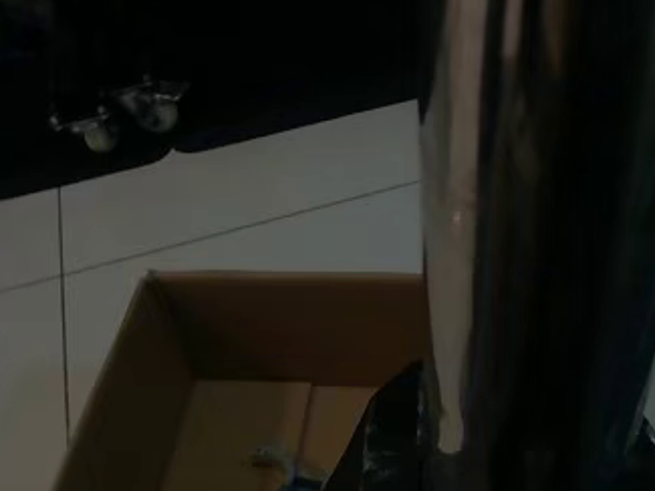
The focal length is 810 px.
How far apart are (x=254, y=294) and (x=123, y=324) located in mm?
112

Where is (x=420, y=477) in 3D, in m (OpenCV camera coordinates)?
(0.008, 0.021, 0.069)

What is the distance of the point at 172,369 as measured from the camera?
75.7cm

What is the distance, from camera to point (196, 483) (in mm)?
729

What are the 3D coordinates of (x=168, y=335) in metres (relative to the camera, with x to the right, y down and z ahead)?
(-0.143, 0.084, 0.748)

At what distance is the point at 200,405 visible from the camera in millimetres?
789

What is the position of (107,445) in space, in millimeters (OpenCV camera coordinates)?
(-170, 158, 642)

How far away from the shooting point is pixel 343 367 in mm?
761

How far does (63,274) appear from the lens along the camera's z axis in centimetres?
96.6

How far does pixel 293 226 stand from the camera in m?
0.96

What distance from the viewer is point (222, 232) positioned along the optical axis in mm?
977

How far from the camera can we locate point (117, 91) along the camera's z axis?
1.07 metres

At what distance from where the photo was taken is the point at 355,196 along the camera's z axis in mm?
985
